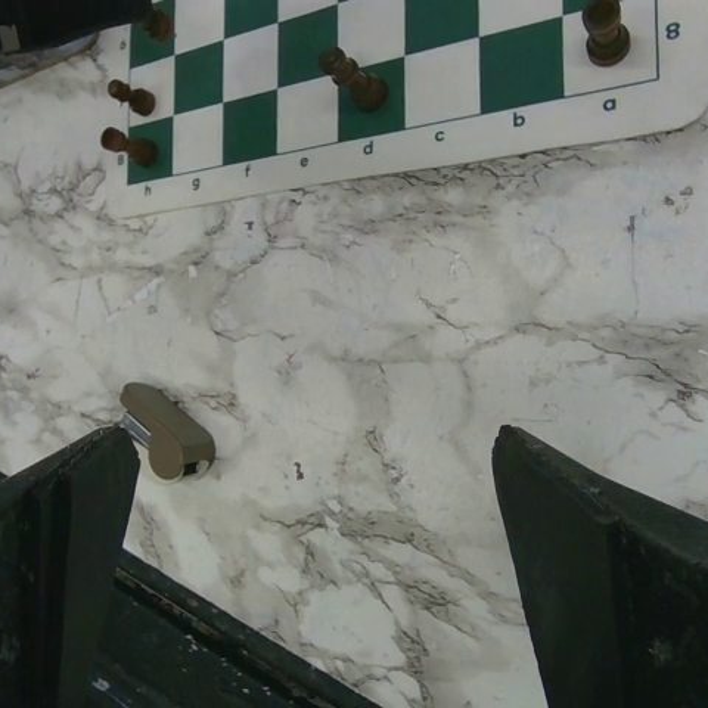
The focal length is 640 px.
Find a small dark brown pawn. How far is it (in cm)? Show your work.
Position in the image: (140, 148)
Endpoints: (101, 137), (156, 157)
Size in pixels = √((156 − 101)² + (157 − 137)²) = 59 px
True size ≈ 3.4 cm
Depth = focal length × true size ÷ size in pixels = 640 × 3.4 ÷ 59 = 36.9 cm
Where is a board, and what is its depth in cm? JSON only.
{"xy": [254, 126], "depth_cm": 35.4}
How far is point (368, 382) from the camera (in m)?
0.32
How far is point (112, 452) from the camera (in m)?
0.13
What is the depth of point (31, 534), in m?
0.10
